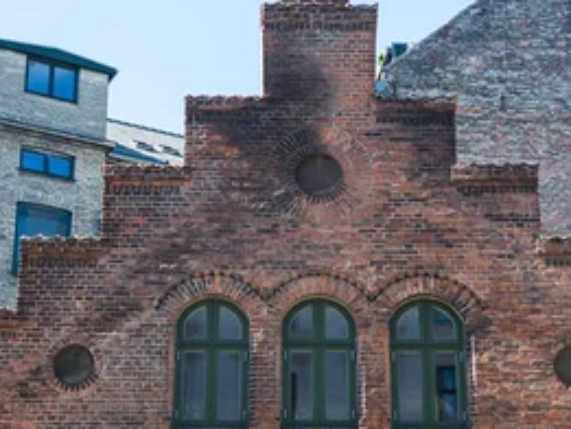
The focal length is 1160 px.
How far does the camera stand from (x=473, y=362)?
14460 millimetres

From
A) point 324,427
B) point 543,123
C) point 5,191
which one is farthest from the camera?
point 5,191

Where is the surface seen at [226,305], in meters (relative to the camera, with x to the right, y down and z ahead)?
(-0.76, 1.17, 14.90)

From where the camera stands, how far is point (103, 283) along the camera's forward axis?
14804 mm

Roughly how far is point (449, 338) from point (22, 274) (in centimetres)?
548

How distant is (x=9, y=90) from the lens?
111 feet

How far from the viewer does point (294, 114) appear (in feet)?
51.4

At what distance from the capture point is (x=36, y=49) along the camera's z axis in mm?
34492

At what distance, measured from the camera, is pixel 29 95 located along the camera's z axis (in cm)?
3407

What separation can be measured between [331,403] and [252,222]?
2.58 m

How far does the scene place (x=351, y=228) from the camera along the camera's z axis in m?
15.2

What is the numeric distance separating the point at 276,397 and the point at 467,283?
2.84 m

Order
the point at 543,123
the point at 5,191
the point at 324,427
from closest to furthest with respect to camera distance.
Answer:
the point at 324,427, the point at 543,123, the point at 5,191

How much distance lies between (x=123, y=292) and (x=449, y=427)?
444 centimetres

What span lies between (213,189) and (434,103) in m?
3.15

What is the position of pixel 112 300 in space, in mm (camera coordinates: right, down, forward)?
(-2205, 1101, 14728)

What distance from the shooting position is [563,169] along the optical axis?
65.0 ft

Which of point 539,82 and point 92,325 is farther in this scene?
point 539,82

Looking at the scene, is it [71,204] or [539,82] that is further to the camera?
[71,204]

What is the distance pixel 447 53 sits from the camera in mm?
20700

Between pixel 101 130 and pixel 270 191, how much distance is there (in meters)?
20.6

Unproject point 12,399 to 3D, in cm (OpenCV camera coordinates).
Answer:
(-340, 230, 1425)

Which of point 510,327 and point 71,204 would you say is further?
point 71,204
